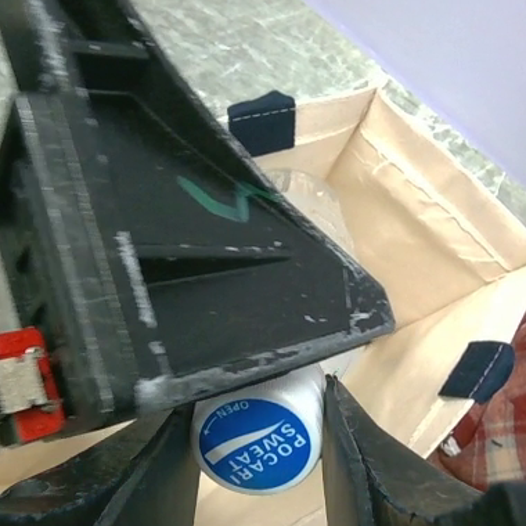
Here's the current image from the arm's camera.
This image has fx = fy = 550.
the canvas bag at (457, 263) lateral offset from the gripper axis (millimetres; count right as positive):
114
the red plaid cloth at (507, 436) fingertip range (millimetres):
434
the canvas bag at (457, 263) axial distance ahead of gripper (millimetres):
167
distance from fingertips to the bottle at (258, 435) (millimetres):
27
